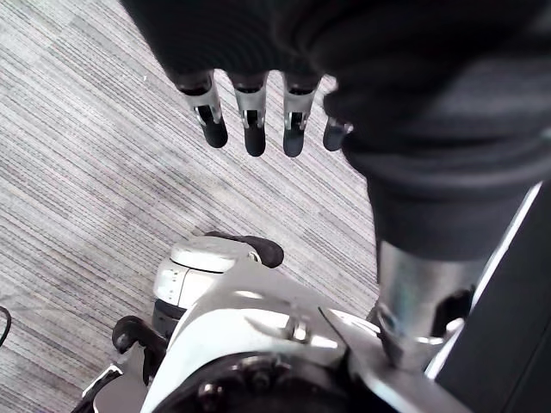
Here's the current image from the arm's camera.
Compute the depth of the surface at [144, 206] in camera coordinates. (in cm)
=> 51.8 cm from the camera.
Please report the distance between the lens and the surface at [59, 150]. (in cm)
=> It's roughly 49.0 cm from the lens.
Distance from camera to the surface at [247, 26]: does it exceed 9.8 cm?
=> No
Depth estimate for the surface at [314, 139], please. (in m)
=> About 0.608 m.
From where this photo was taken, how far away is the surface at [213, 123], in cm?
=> The depth is 16.3 cm.
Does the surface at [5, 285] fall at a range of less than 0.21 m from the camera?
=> No
